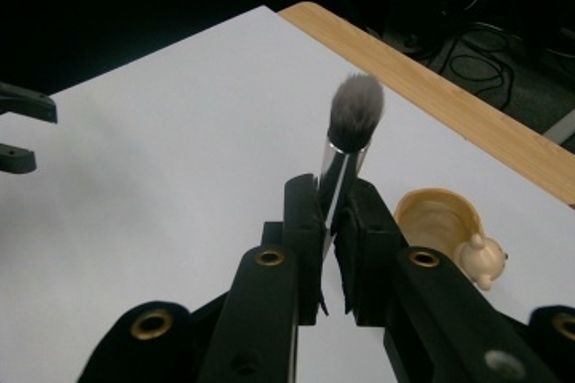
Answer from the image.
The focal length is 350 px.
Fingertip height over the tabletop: 21 centimetres
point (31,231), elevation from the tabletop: 0 centimetres
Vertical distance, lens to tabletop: 30 centimetres
